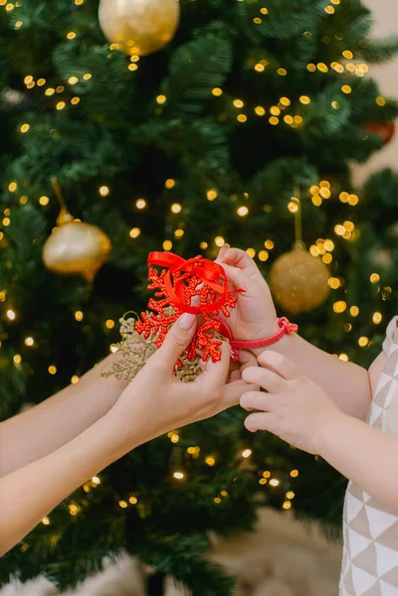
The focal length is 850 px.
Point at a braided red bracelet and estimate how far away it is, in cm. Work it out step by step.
Position in the image: (258, 343)
Endpoints: (230, 344), (298, 328)
Span in the image = √((298 − 230)² + (344 − 328)²) = 70 px
True span ≈ 7.3 cm
Depth = focal length × true span ÷ span in the image = 850 × 7.3 ÷ 70 = 88.6 cm
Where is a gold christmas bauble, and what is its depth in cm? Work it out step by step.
Position in the image: (77, 249)
Endpoints: (43, 254), (110, 245)
Span in the image = √((110 − 43)² + (254 − 245)²) = 68 px
True span ≈ 7.9 cm
Depth = focal length × true span ÷ span in the image = 850 × 7.9 ÷ 68 = 98.8 cm
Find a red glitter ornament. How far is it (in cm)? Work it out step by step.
Position in the image: (187, 298)
Endpoints: (169, 252), (213, 361)
Span in the image = √((213 − 169)² + (361 − 252)²) = 118 px
True span ≈ 11.3 cm
Depth = focal length × true span ÷ span in the image = 850 × 11.3 ÷ 118 = 81.4 cm
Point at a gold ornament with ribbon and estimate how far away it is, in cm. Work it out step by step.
Position in the image: (298, 274)
Endpoints: (296, 193), (300, 312)
Span in the image = √((300 − 296)² + (312 − 193)²) = 119 px
True span ≈ 14.4 cm
Depth = focal length × true span ÷ span in the image = 850 × 14.4 ÷ 119 = 102.9 cm
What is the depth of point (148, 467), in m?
1.154
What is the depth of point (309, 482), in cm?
120.5
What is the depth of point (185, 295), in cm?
81.3
